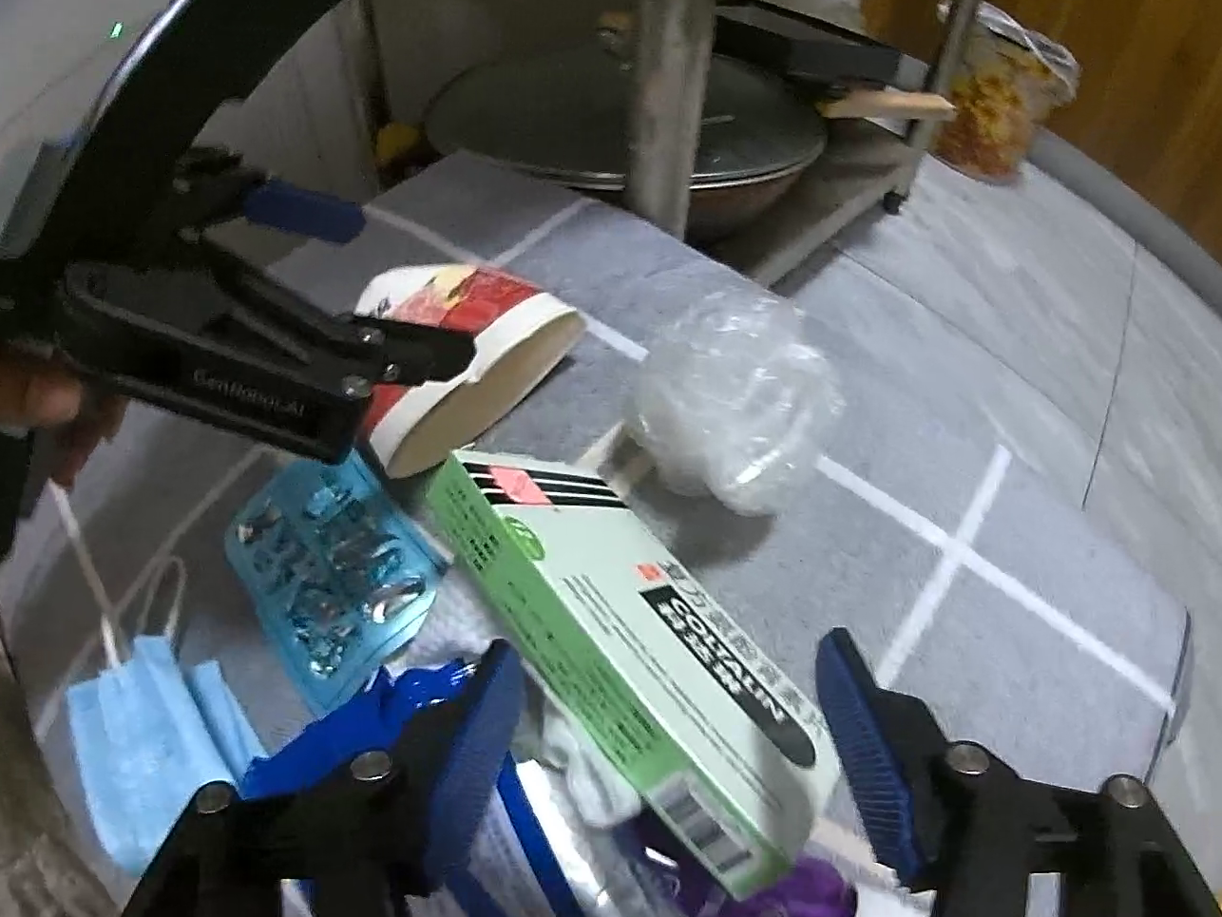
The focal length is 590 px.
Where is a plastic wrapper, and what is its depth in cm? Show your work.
Position in the image: (736, 407)
Opposite edges: (647, 356), (824, 442)
Apparent size = sqrt((824 - 647)**2 + (442 - 356)**2) = 197 px
True size ~ 6.3 cm
Depth = focal length * true size / apparent size = 590 * 6.3 / 197 = 18.9 cm
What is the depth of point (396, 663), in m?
0.164
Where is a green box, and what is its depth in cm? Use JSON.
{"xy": [699, 720], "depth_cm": 12.3}
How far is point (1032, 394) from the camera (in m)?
0.585
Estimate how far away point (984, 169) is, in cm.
81.9
